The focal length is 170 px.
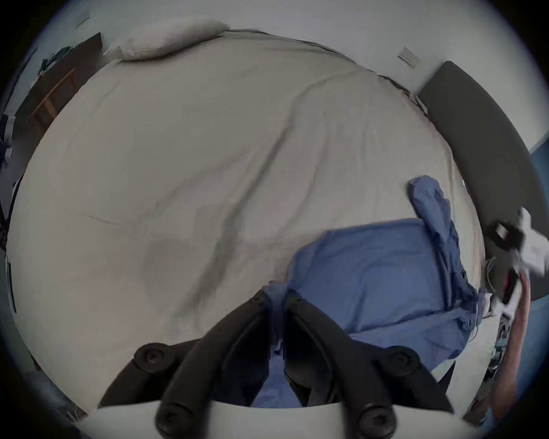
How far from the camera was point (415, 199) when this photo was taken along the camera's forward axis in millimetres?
272

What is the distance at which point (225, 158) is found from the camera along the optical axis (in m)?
0.217

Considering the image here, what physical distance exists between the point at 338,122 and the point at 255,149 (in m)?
0.208

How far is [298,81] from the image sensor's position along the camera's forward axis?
1.127 ft

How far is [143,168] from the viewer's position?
187 millimetres

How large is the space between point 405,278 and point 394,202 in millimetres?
138

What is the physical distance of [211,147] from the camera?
21.9cm

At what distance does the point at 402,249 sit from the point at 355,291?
0.123m

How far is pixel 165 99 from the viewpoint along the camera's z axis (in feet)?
0.787

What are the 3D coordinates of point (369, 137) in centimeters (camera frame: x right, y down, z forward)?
(21.2, -18.5, 31.4)

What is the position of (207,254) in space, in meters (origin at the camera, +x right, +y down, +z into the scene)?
(-0.073, 0.038, 0.172)

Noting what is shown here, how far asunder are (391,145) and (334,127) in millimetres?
177

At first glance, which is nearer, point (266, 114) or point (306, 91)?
point (266, 114)

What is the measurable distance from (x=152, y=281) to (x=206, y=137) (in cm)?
20.9

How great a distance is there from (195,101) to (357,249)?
0.376 meters

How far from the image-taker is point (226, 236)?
183 millimetres

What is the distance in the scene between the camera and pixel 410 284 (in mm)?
203

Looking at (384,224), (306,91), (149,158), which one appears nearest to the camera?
(149,158)

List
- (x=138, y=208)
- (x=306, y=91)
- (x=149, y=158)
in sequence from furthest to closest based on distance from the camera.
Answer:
(x=306, y=91)
(x=149, y=158)
(x=138, y=208)

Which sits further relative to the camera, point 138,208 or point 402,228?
point 402,228

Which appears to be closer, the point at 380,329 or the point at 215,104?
the point at 380,329

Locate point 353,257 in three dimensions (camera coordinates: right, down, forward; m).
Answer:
(0.104, 0.050, 0.202)

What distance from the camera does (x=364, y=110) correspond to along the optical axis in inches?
14.32
